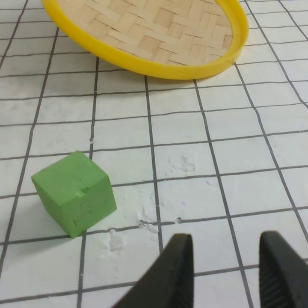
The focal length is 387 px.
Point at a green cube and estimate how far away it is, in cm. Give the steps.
Location: (74, 193)
Endpoints: (55, 162), (97, 223)
Size in pixels = √((97 − 55)² + (223 − 162)²) = 74 px
True size ≈ 4.7 cm
Distance = focal length × true size ÷ size in pixels = 387 × 4.7 ÷ 74 = 24.6 cm
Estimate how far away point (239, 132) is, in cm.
33.0
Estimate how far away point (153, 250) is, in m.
0.244
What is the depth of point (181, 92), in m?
0.369
